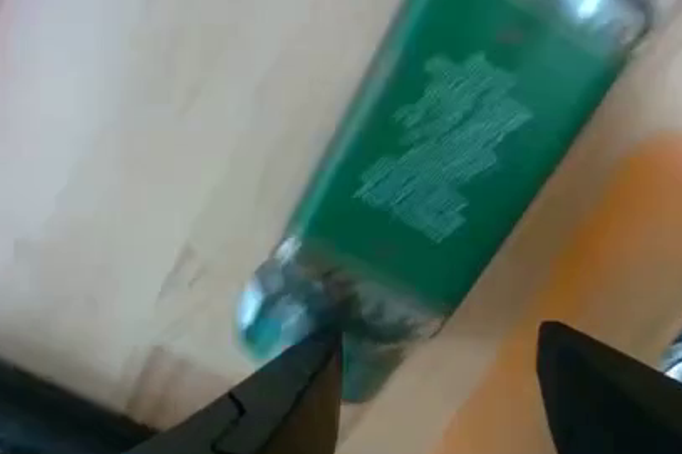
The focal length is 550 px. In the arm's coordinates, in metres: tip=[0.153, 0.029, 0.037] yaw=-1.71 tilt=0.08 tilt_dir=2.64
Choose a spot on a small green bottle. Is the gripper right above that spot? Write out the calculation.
Small green bottle: pixel (520, 25)
Spot straight below the gripper: (441, 322)
Error right in the image ≈ 0.012 m
Error up in the image ≈ 0.059 m
Image right, in the arm's axes = (cos(yaw), sin(yaw)) = (cos(-1.71), sin(-1.71)) = (-0.139, -0.990)
Image up, in the arm's axes = (-sin(yaw), cos(yaw)) = (0.990, -0.139)
Move = error right * image right + error up * image up = 0.012 * (-0.139, -0.990) + 0.059 * (0.990, -0.139) = (0.057, -0.020) m
New position = tip + move = (0.153, 0.029) + (0.057, -0.020) = (0.210, 0.009) m
Length of the move = sqrt(0.057^2 + (-0.020)^2) = 0.060 m
Lined up (within 0.02 m)? 0.060 >= 0.02, so no
